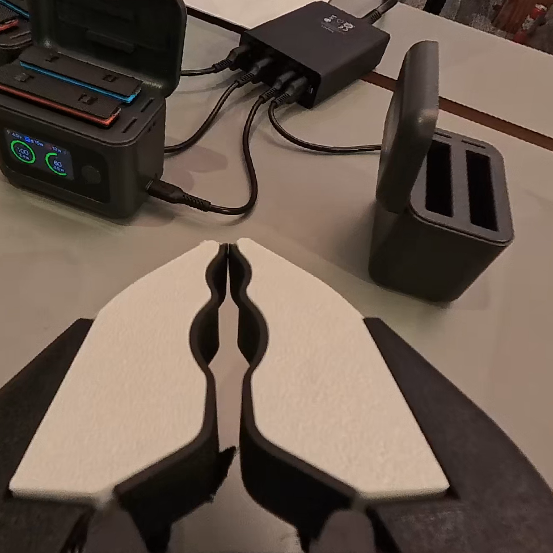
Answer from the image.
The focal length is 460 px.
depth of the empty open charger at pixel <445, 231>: 0.200m
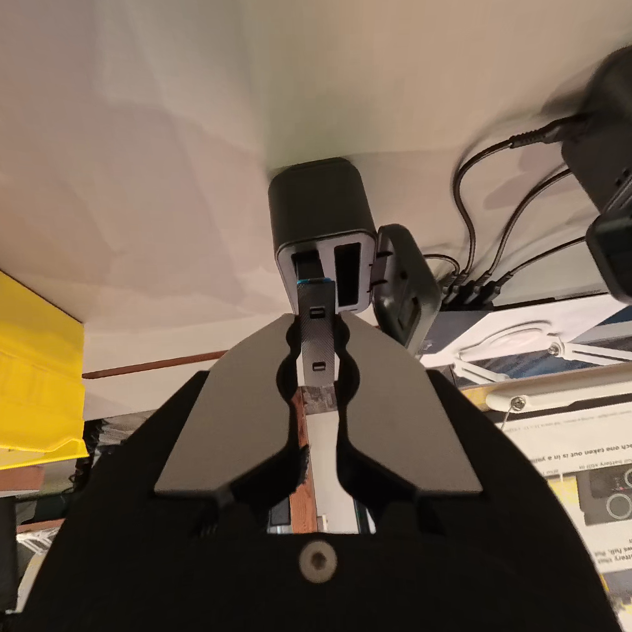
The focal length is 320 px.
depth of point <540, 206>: 0.213m
